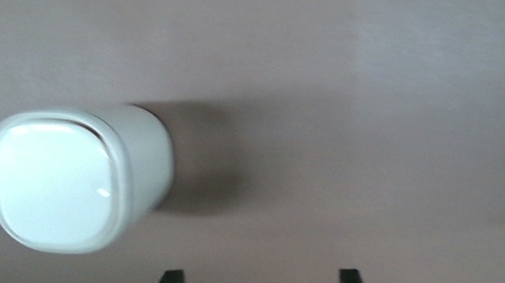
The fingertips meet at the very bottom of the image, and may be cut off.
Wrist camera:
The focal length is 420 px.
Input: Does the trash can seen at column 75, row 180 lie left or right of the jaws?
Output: Left.
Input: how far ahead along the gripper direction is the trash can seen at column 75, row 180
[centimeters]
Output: Looks like 20.6 cm.
